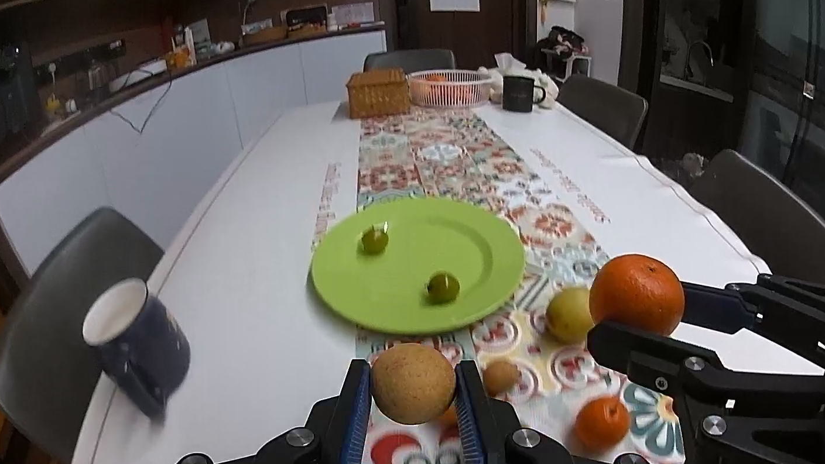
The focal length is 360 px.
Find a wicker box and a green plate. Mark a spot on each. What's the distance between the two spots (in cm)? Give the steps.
Wicker box: pixel (379, 91), depth ≈ 81.1 cm
Green plate: pixel (379, 292), depth ≈ 34.5 cm
Difference across the image ≈ 48.5 cm
Depth difference = 81.1 - 34.5 = 46.6 cm
Straight-line distance = sqrt(difference across the image^2 + depth difference^2) = sqrt(48.5^2 + 46.6^2) = 67.3 cm
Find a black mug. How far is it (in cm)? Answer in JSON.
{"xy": [141, 345], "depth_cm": 22.6}
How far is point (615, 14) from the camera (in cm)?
132.9
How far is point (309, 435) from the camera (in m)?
0.078
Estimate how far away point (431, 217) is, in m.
0.429
